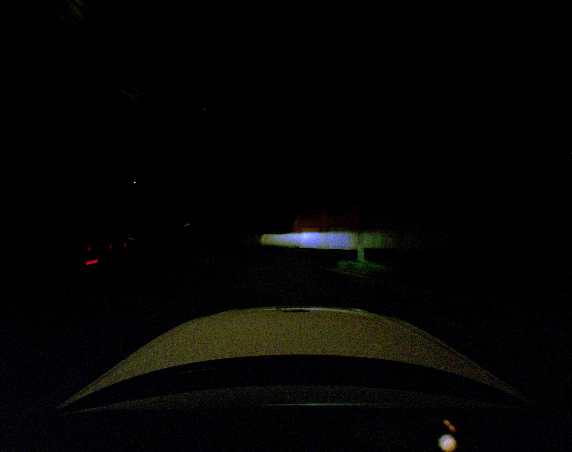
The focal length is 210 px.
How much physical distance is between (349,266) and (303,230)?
44.4 ft

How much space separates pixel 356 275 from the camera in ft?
22.9

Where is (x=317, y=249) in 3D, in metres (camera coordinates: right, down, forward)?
(2.58, 2.30, 20.26)

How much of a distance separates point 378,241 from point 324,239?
475cm

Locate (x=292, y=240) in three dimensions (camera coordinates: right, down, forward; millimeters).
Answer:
(203, 1582, 21995)

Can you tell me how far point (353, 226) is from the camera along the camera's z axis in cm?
1734

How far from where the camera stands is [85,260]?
4.04m

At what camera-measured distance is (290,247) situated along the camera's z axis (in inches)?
864

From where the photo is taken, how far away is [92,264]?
4.12 meters

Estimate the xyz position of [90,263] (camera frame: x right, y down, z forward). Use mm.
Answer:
(-3766, 730, 4042)

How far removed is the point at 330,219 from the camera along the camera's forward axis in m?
18.8

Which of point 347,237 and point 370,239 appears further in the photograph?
point 347,237

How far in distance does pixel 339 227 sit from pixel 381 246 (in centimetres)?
409

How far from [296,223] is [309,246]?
2.68 metres

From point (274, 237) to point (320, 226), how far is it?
6.49 m

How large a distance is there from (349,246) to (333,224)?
2.24 meters

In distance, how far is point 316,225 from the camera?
19.9 m

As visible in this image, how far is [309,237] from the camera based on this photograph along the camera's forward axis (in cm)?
2091

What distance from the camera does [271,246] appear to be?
79.1 feet
